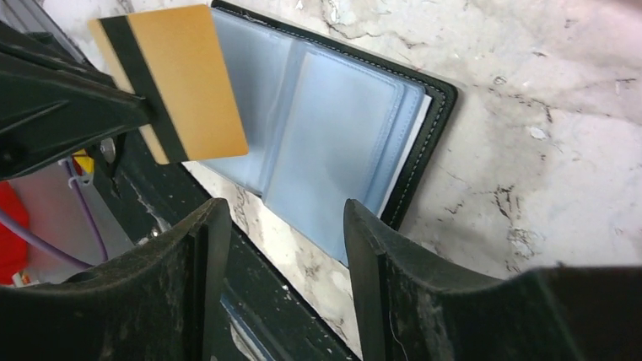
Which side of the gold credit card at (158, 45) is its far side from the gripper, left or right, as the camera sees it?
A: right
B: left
B
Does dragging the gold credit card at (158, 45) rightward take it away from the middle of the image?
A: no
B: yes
A
